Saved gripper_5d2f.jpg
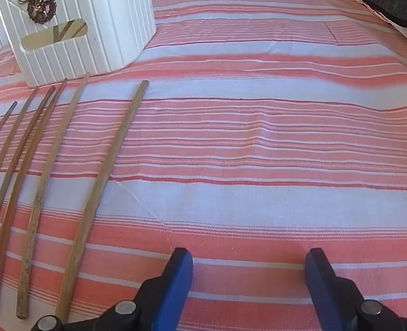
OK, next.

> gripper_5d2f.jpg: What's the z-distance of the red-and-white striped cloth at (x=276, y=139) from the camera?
17.1 centimeters
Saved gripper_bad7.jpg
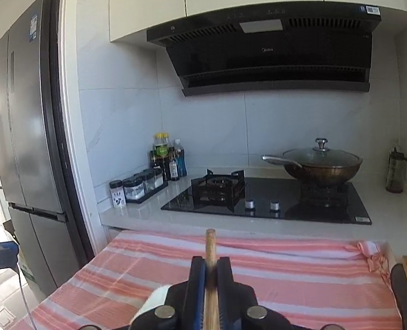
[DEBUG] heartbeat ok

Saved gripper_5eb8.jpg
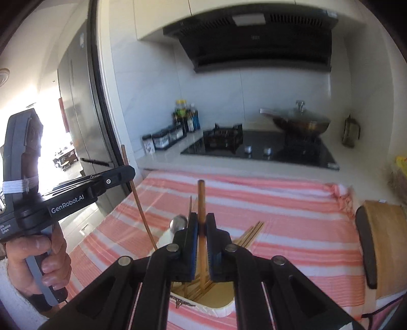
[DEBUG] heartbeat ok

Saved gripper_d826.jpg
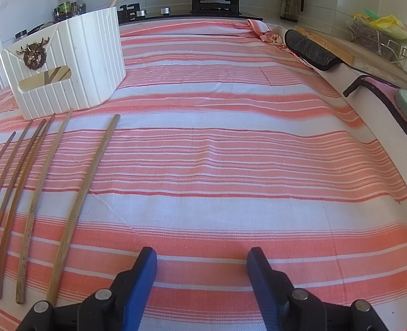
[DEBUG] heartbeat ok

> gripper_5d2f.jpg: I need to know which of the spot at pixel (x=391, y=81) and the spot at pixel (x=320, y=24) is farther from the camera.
The spot at pixel (x=320, y=24)
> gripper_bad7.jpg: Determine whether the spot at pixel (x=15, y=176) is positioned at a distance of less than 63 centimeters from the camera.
No
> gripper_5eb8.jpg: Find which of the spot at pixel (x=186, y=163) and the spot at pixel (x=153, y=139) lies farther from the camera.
The spot at pixel (x=153, y=139)
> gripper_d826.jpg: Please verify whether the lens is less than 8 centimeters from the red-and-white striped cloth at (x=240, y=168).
No
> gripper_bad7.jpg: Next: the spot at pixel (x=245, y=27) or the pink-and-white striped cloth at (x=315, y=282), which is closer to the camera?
The pink-and-white striped cloth at (x=315, y=282)
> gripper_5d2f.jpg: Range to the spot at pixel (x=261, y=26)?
30.2 centimeters
